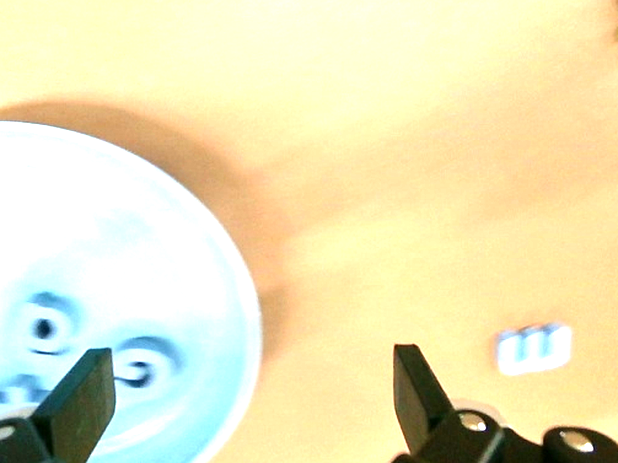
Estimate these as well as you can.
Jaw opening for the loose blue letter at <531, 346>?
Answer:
2.5 centimeters.
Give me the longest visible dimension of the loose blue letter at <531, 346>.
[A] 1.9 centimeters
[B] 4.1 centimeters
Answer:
B
